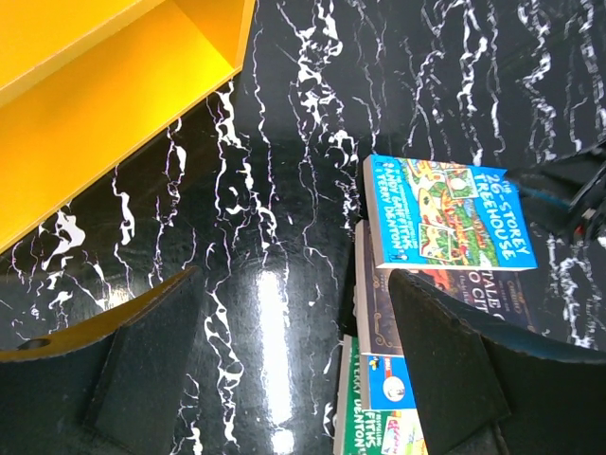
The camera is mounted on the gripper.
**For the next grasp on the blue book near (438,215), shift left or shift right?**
right

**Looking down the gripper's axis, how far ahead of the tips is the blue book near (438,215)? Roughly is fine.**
around 8 inches

